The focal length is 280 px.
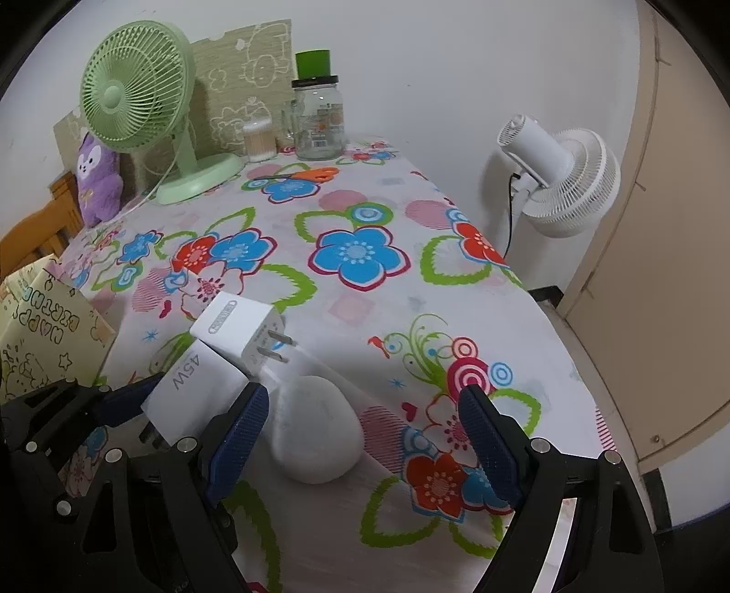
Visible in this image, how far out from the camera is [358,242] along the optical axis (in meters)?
0.240

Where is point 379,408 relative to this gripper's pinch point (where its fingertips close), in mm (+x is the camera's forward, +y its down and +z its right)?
(13, 14, 8)

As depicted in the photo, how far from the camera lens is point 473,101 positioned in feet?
1.520

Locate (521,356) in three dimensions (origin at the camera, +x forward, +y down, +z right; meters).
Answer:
(0.160, 0.028, 0.103)

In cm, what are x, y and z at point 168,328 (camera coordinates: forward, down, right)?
(18.2, 1.3, -15.2)

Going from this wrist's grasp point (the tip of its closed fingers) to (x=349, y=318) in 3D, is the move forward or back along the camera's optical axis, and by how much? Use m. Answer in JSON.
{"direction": "forward", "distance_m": 0.055}

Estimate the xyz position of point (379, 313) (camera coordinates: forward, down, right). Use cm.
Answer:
(18.7, 0.1, 1.1)

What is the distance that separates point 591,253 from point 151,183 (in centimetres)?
144.0

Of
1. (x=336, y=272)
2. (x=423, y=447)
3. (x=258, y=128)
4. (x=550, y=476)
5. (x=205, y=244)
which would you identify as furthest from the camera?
(x=258, y=128)

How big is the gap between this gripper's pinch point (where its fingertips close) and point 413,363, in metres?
0.043

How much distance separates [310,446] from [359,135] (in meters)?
0.577

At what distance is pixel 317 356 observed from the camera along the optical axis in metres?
0.165

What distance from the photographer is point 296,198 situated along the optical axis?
305 millimetres

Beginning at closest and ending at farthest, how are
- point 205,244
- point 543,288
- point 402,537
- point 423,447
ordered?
point 402,537 < point 423,447 < point 205,244 < point 543,288

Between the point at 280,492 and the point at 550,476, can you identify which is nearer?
the point at 550,476

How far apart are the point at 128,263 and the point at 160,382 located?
0.229 meters

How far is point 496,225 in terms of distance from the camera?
0.750 meters

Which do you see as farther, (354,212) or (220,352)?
(354,212)

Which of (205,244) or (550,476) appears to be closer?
(550,476)

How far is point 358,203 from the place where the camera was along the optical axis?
289 mm

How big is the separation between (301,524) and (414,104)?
66.1 centimetres

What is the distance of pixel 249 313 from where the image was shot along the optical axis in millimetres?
156

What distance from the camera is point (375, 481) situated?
11.7cm

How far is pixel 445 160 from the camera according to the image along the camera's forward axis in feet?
1.894

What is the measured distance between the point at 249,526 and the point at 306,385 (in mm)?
81

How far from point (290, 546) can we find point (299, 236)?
23.8cm

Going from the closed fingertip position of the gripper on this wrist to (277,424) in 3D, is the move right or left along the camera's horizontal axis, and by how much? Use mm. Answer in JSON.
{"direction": "left", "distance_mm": 41}
